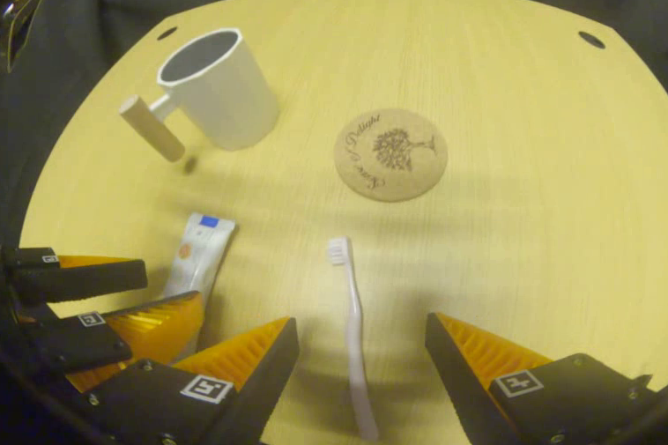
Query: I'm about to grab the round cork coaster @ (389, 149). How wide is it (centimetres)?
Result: 10.1 centimetres.
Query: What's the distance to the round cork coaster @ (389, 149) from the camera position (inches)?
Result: 9.9 inches.
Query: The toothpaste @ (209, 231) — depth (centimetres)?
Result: 23.5 centimetres.
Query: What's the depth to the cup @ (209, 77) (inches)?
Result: 7.0 inches.
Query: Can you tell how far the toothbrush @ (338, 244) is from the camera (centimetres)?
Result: 22.4 centimetres.
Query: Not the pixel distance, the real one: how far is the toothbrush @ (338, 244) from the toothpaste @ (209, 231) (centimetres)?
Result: 11.8 centimetres.
